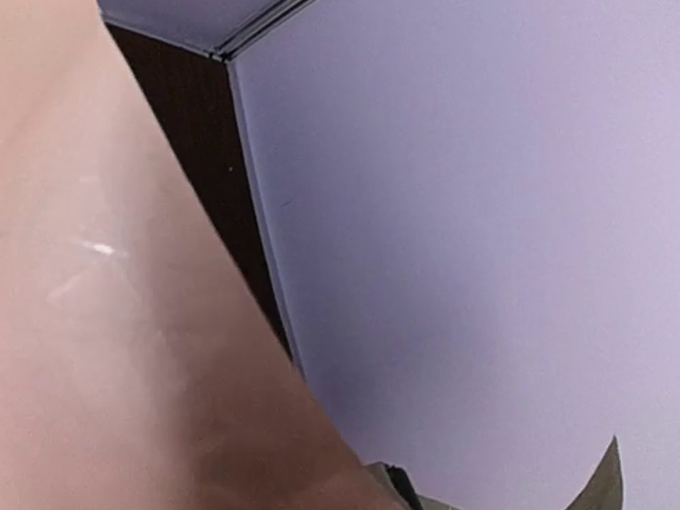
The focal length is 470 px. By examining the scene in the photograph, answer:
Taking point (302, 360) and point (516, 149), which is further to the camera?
point (302, 360)

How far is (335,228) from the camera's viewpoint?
2.169 feet

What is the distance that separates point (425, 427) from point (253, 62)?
635 mm

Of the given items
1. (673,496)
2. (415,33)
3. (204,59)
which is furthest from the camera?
(204,59)

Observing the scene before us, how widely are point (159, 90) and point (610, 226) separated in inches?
24.02

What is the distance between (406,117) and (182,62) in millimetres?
350

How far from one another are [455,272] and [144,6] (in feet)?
1.961

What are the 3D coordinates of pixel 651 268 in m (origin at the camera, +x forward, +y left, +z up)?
(0.450, -0.353, -0.018)

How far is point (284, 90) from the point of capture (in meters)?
0.706

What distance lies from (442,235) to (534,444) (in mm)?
296

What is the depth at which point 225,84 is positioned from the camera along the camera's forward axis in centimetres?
71.7

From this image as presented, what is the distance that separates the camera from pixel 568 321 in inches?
19.78

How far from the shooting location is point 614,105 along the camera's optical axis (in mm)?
463

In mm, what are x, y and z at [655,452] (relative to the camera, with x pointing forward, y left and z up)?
(441, -376, -245)

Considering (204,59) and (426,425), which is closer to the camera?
(426,425)

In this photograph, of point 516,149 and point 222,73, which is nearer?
point 516,149

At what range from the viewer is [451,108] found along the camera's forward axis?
0.570 m

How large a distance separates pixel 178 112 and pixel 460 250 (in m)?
0.429

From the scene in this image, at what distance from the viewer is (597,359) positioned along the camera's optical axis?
484 millimetres

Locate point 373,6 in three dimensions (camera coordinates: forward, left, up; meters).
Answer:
(0.623, -0.045, 0.367)

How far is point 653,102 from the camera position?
1.435 ft

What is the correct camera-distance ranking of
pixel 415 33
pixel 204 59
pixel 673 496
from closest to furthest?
1. pixel 673 496
2. pixel 415 33
3. pixel 204 59

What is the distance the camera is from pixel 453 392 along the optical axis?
22.77 inches
